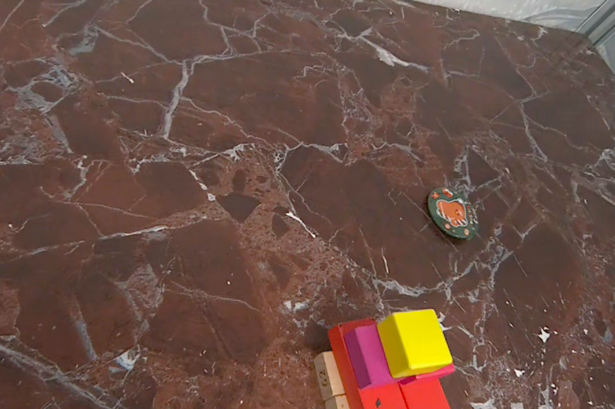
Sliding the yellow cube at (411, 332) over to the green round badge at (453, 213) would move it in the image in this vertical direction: up.
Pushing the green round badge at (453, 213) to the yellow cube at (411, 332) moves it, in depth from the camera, closer
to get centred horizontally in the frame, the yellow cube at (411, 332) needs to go left.
